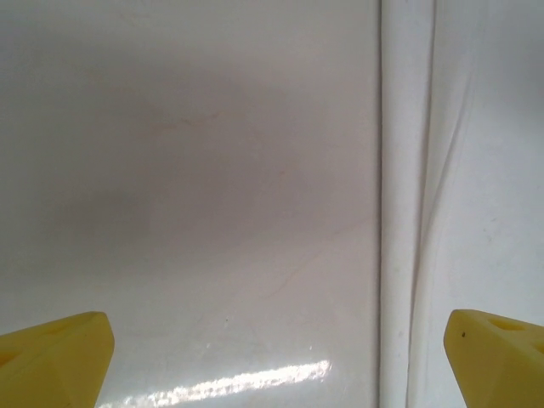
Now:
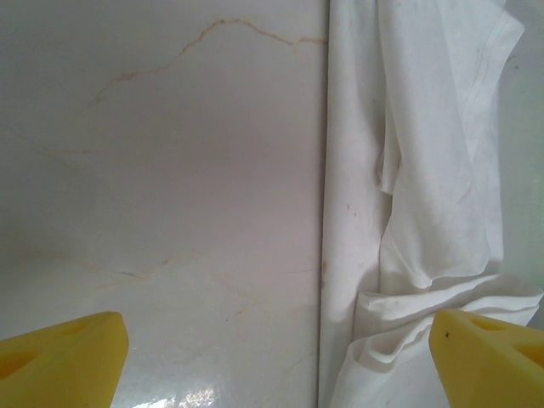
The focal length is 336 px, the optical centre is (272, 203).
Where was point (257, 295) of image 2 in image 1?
[294, 158]
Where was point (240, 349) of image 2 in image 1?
[281, 205]
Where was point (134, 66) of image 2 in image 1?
out of view
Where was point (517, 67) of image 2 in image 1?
out of view
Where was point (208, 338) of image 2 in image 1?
[252, 189]
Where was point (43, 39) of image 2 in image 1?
out of view
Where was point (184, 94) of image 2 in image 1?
out of view
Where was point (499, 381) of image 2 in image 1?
on the gripper
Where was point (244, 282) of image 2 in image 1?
[282, 144]
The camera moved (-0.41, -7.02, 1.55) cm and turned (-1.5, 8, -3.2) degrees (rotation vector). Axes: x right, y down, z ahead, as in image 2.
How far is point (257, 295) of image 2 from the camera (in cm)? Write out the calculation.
In image 1: (294, 158)
Lens distortion: small
Without the rotation = (294, 158) rotated by (1.5, -8, 3.2) degrees = (250, 149)
Shift in y = 149 − 295 = -146 px
Pixels from centre = 149 − 203 = -54 px
Depth = (focal length × move down − pixels from centre × move ahead) / shift = (336 × (-7.02) − (-54) × 1.55) / (-146) = (-2358.72 − (-83.7)) / (-146) = -2275.02 / (-146) = 15.6 cm
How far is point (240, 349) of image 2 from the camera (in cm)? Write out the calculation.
In image 1: (281, 205)
Lens distortion: small
Without the rotation = (281, 205) rotated by (1.5, -8, 3.2) degrees = (234, 195)
Shift in y = 195 − 349 = -154 px
Pixels from centre = 195 − 203 = -8 px
Depth = (focal length × move down − pixels from centre × move ahead) / shift = (336 × (-7.02) − (-8) × 1.55) / (-154) = (-2358.72 − (-12.4)) / (-154) = -2346.32 / (-154) = 15.2 cm
